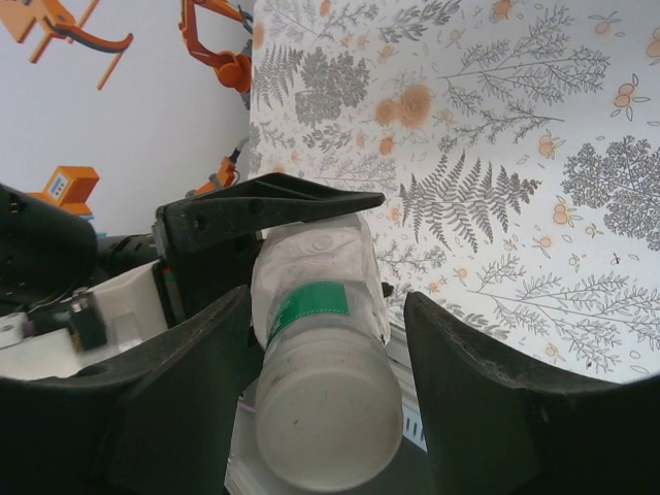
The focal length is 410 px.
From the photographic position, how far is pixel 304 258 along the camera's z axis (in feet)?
0.583

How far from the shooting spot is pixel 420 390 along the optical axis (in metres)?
0.121

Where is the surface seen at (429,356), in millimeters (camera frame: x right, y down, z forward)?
(26, 30, 110)

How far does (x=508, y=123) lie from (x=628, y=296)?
174 millimetres

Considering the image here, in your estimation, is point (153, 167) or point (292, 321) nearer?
point (292, 321)

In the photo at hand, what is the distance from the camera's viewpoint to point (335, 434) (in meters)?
0.103

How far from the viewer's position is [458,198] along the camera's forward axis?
412mm

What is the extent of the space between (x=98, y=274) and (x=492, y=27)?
0.381 meters

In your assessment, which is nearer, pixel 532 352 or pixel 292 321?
pixel 292 321

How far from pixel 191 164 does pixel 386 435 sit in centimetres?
71.4

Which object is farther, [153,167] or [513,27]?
[153,167]

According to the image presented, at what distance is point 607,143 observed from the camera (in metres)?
0.308

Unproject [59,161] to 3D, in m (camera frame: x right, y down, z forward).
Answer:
(-0.408, -0.127, 0.601)

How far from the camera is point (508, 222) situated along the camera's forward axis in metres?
0.374

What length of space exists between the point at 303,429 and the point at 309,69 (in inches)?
22.04

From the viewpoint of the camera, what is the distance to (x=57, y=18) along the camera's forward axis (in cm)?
56.5

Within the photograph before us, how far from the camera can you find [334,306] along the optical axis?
136mm

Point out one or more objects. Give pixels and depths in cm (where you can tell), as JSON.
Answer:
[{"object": "white cap", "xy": [328, 413], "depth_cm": 10.1}, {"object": "green band", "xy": [315, 301]}]
